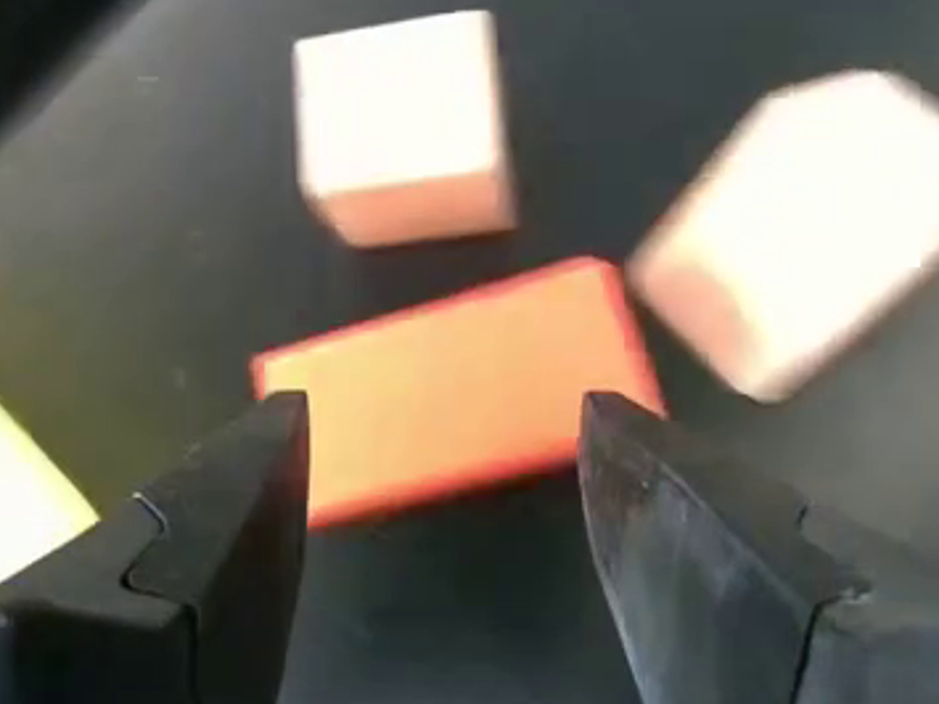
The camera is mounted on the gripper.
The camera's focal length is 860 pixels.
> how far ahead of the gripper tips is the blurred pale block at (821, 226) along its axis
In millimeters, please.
26 millimeters
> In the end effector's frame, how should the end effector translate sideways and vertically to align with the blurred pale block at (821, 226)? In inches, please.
2.2 inches to the right / 0.8 inches up
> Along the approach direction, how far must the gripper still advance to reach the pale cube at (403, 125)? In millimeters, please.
37 millimeters
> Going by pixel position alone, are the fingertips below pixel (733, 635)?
no
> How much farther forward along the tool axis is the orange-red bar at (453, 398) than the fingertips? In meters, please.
0.020 meters
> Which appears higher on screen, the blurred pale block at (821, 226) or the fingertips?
the blurred pale block at (821, 226)
